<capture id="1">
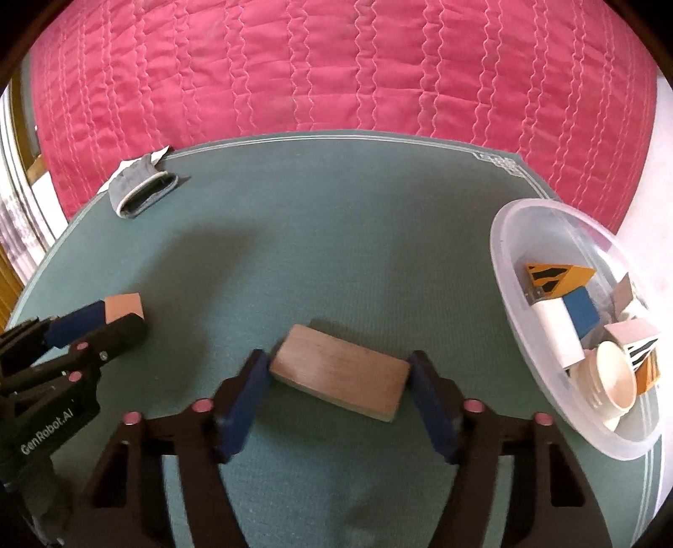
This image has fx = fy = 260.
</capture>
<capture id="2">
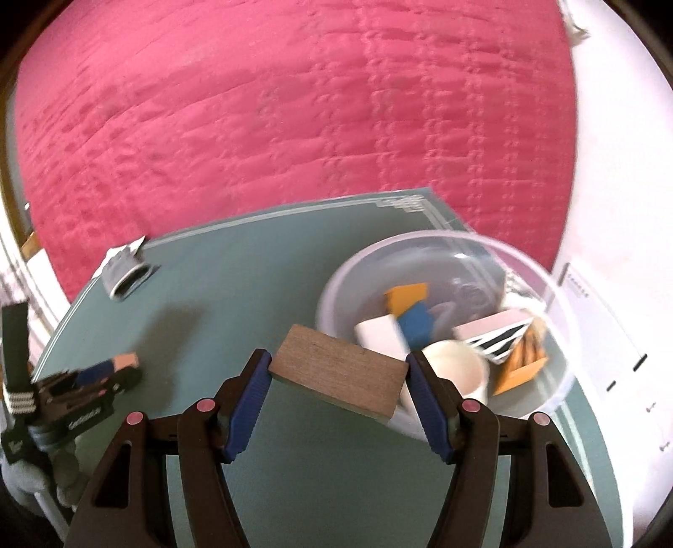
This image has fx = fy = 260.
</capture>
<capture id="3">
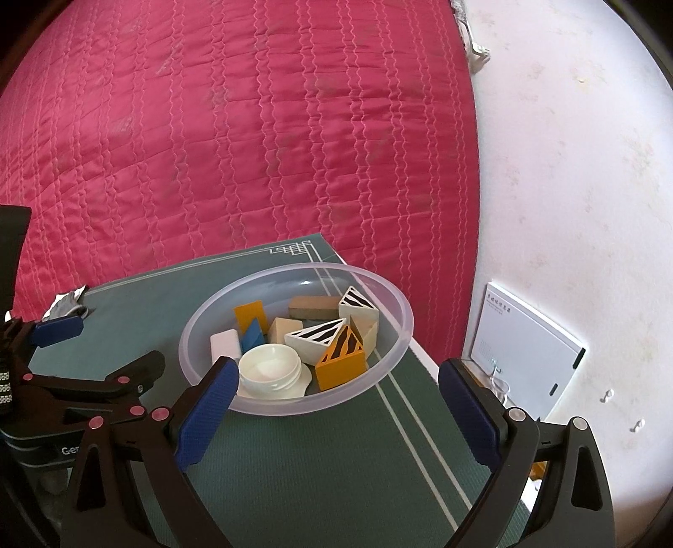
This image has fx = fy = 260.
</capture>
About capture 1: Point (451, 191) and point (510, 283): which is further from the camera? point (451, 191)
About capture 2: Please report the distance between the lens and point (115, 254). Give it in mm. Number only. 453
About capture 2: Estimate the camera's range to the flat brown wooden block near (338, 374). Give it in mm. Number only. 109
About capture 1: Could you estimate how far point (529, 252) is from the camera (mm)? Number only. 166
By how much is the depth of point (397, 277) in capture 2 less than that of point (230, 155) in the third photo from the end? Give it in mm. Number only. 50
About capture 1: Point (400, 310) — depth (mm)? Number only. 146
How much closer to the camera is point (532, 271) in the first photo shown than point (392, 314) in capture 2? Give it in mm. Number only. 63
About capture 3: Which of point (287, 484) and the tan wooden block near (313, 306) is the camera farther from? tan wooden block near (313, 306)
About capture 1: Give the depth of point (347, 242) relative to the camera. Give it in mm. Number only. 183
